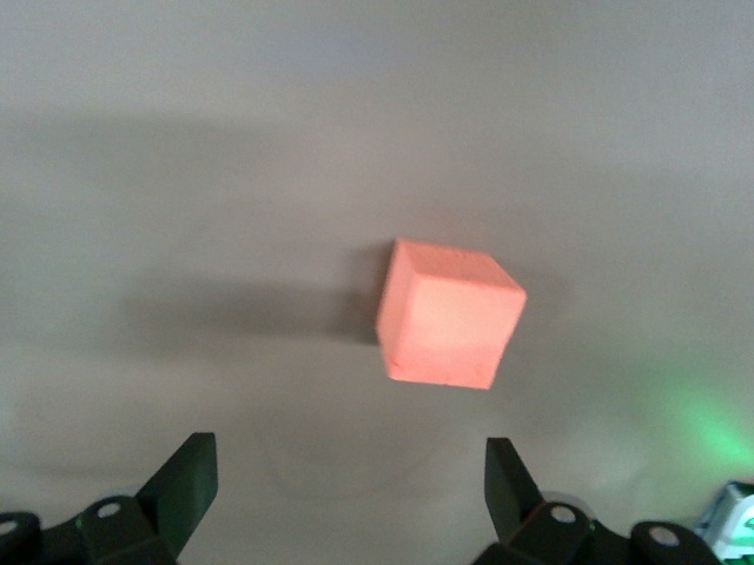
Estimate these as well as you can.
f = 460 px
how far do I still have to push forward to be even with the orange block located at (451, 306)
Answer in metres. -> 0.071 m along the approach axis.
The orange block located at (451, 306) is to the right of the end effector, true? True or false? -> True.
